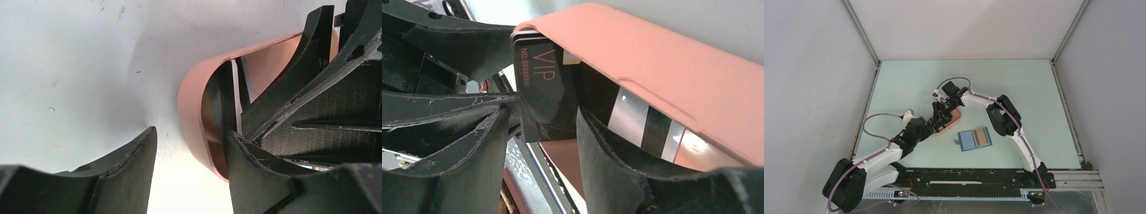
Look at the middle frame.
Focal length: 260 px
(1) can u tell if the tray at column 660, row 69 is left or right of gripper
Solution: right
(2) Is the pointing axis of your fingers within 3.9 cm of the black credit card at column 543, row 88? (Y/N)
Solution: Y
